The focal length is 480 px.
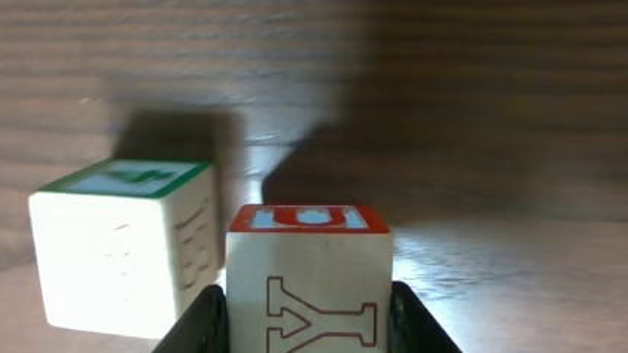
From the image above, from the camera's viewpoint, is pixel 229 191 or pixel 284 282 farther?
pixel 229 191

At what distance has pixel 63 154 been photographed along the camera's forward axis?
0.416 feet

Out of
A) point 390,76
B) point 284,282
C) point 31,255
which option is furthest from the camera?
point 31,255

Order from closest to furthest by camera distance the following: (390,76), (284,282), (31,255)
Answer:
(284,282)
(390,76)
(31,255)

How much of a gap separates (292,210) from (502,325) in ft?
0.196

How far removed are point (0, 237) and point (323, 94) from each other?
10.4 cm

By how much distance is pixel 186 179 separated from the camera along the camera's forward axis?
106 mm

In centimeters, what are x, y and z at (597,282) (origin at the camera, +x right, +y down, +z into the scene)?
(6.4, 2.4, 11.1)

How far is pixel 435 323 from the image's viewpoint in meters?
0.078

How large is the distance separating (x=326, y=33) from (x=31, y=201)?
0.072m

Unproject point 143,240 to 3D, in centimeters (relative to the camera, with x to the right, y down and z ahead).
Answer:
(-3.4, 1.3, 9.6)

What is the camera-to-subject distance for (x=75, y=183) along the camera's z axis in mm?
104

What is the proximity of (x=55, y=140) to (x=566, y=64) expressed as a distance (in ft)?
0.408

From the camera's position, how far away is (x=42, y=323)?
144 mm

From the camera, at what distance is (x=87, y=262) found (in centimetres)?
9.9

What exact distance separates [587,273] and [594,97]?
0.040m

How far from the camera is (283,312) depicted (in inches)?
3.41

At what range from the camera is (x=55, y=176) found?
5.08 inches

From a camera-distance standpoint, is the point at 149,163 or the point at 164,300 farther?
the point at 149,163

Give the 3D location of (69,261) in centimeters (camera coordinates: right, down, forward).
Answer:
(-5.1, 1.8, 10.0)

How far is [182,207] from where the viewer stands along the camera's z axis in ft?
0.334
